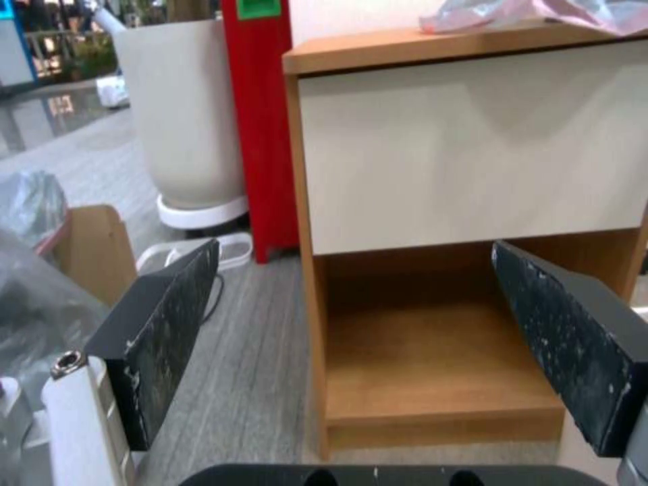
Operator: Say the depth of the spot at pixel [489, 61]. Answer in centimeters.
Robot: 30.0
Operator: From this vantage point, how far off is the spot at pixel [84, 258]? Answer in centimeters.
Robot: 72.3
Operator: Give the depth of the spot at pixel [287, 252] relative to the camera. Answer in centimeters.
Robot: 99.3
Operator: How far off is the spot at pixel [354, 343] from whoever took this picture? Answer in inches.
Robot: 22.9
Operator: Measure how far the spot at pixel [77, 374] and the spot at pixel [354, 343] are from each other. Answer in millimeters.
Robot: 534
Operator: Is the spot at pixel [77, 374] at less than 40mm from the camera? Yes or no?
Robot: no
